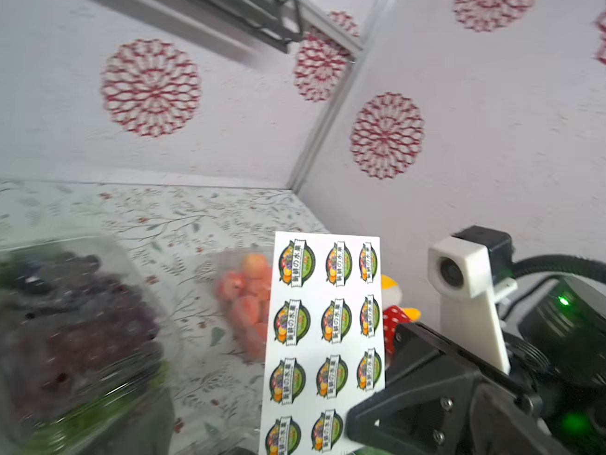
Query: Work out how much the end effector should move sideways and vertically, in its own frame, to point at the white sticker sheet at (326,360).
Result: Left 0.3 centimeters / down 4.9 centimeters
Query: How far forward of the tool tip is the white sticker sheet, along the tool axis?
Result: 5.7 centimeters
